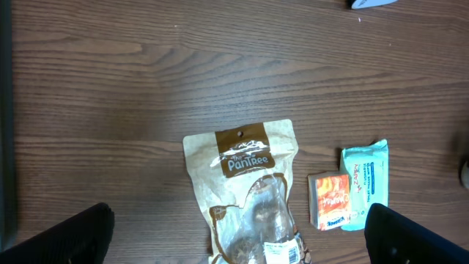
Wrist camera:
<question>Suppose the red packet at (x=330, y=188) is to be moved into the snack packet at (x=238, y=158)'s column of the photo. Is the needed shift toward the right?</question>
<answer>no</answer>
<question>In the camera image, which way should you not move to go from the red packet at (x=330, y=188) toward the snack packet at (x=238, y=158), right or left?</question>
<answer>right</answer>
